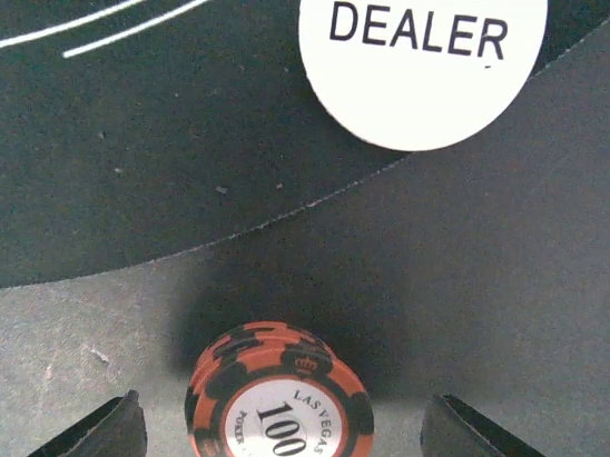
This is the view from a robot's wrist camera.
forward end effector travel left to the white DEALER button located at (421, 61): 0.9 inches.
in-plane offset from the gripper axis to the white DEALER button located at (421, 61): Right 1.0 inches; up 2.8 inches.
